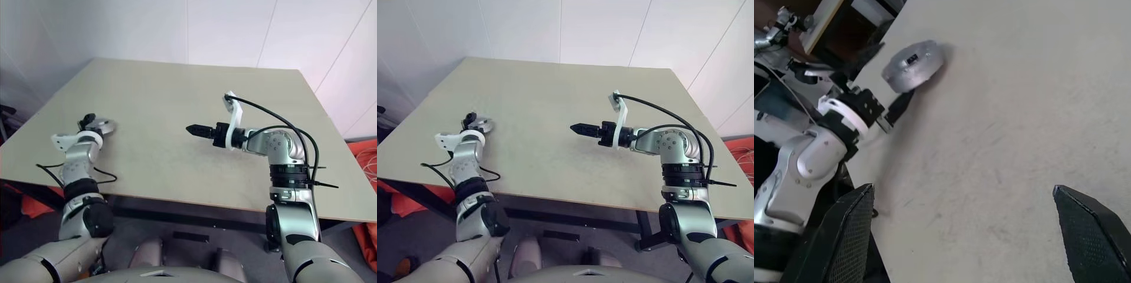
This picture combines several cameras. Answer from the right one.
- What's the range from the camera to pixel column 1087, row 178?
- 0.196 m
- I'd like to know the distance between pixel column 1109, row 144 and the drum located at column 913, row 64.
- 0.271 m
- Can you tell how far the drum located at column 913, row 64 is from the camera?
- 0.392 m
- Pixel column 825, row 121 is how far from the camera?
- 0.328 m
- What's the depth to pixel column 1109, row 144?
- 0.198 m
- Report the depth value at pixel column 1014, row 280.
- 0.198 m
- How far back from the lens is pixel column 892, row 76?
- 0.406 m
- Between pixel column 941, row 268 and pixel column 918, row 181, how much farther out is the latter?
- 0.086 m
